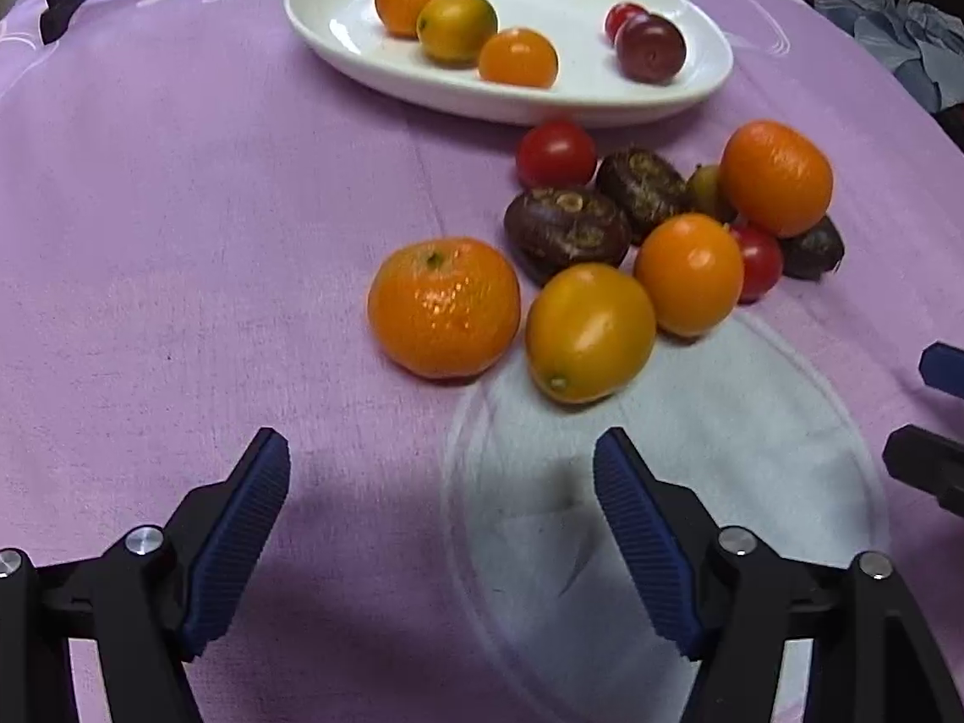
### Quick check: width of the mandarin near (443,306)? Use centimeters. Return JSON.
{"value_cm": 4.3}

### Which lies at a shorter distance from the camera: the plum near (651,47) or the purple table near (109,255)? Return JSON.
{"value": "purple table"}

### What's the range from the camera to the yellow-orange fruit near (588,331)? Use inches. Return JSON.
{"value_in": 5.2}

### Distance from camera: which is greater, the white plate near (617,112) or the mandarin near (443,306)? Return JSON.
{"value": "white plate"}

